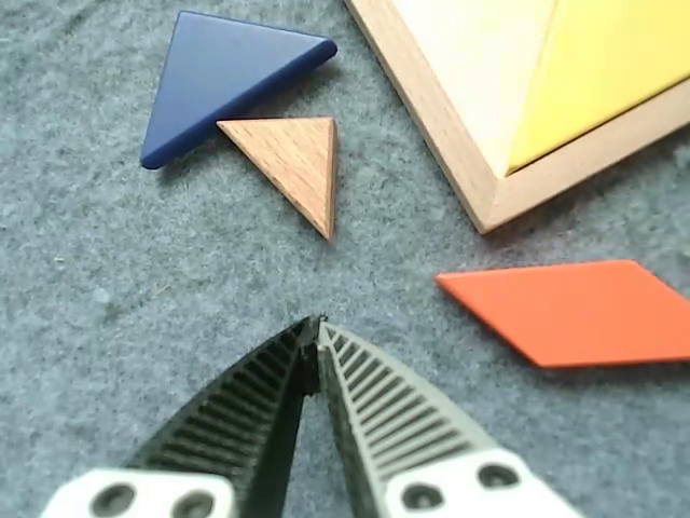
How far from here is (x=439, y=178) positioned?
137mm

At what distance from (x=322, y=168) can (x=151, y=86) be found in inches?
2.54

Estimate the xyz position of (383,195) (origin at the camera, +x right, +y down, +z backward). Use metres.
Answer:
(0.011, -0.018, -0.139)

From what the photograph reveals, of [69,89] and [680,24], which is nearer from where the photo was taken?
[680,24]

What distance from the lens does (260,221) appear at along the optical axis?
0.470 feet

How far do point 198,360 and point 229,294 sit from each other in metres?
0.02

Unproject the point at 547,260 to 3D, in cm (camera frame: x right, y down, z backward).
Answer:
(5.4, 0.0, -13.1)

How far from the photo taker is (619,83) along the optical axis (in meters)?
0.12

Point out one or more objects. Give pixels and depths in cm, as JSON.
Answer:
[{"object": "small wooden triangle", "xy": [293, 164], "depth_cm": 13.3}, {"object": "yellow triangle", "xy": [593, 65], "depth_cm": 12.5}, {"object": "orange parallelogram", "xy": [571, 311], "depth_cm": 12.0}, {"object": "square wooden tray", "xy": [444, 132], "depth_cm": 13.0}, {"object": "dark blue triangle", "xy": [221, 73], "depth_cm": 13.8}]

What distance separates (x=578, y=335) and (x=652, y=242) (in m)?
0.03

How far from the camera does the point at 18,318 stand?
152 millimetres

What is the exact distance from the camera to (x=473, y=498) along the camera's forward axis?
2.76 inches

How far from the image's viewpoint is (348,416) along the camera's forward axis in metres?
0.09

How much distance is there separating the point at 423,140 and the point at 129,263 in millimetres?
95

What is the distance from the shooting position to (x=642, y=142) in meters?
0.12

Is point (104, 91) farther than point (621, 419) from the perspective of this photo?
Yes

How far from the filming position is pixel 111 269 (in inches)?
5.85

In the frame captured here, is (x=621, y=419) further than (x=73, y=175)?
No
